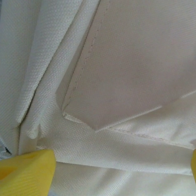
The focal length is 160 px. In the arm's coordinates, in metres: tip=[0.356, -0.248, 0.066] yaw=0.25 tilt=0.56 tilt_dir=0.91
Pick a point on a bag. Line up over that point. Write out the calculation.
Bag: at (151, 61)
Spot straight below the gripper: (112, 148)
Gap right in the picture ≈ 0.024 m
Gap up in the picture ≈ 0.057 m
Picture right, in the arm's axes = (cos(yaw), sin(yaw)) = (cos(0.25), sin(0.25)) = (0.969, 0.247)
Picture up, in the arm's axes = (-sin(yaw), cos(yaw)) = (-0.247, 0.969)
Move = gap right · picture right + gap up · picture up = 0.024 · (0.969, 0.247) + 0.057 · (-0.247, 0.969) = (0.009, 0.061) m
Target = tip + move = (0.356, -0.248) + (0.009, 0.061) = (0.365, -0.187) m
Distance to move = √(0.009² + 0.061²) = 0.062 m
Lined up already (within 0.02 m)? 0.062 ≥ 0.02, so no
